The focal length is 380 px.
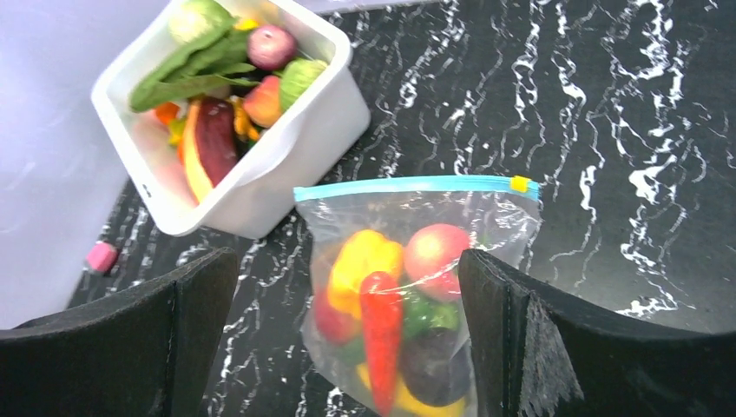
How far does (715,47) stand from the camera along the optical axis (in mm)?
410

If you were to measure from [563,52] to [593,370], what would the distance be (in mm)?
521

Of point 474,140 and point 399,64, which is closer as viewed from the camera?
point 474,140

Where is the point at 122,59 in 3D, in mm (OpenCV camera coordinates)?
(-418, -260, 634)

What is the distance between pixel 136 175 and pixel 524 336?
0.541 metres

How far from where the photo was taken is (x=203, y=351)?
0.370 feet

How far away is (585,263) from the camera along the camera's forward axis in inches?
15.21

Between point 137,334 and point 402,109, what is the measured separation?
51.0cm

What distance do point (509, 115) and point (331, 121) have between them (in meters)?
0.226

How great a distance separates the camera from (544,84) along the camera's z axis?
1.555 ft

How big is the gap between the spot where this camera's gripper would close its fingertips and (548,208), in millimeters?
343

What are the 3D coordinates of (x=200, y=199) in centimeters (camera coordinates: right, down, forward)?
(-23.1, -1.8, 51.7)

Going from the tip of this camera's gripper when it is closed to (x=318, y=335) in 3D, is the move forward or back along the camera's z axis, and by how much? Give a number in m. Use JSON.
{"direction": "forward", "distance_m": 0.271}

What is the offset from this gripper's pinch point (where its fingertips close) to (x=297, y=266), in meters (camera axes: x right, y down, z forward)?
(-0.091, 0.058, 0.374)

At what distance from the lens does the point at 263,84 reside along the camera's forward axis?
0.572m

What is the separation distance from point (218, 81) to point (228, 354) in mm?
386

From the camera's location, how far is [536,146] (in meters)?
0.450

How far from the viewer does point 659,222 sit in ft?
1.223

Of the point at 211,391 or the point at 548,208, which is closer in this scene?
the point at 548,208

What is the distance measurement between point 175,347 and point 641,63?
0.543m

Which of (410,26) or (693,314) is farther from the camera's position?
(410,26)

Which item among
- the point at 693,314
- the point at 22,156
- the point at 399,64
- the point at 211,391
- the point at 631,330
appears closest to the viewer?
the point at 631,330

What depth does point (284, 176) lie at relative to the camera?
1.607 ft

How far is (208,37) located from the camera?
53.8 cm

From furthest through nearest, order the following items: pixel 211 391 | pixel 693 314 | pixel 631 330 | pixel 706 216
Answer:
pixel 211 391, pixel 706 216, pixel 693 314, pixel 631 330

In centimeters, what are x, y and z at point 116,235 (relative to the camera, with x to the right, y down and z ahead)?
(-47.8, 4.5, 70.9)

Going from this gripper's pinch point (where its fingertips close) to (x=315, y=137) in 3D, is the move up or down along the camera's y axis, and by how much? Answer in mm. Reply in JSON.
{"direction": "up", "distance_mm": 113}
